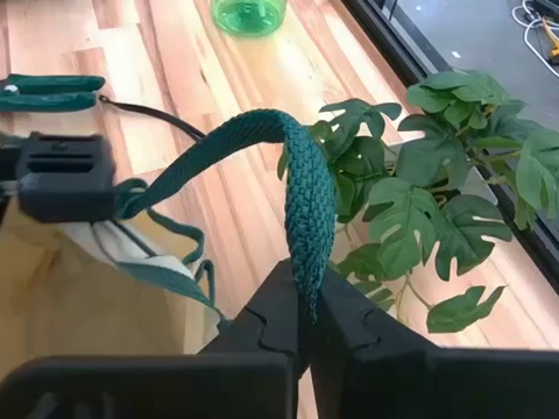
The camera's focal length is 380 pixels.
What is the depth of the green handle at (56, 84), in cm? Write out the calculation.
Real span ≈ 8.6 cm
Opposite edges: (9, 84), (104, 84)
Apparent span = 104 - 9 = 95 px
Distance from the camera = focal length · real span / apparent span = 380 · 8.6 / 95 = 34.4 cm
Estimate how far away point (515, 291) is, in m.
0.30
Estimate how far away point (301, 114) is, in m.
0.38
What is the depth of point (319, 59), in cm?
41.6
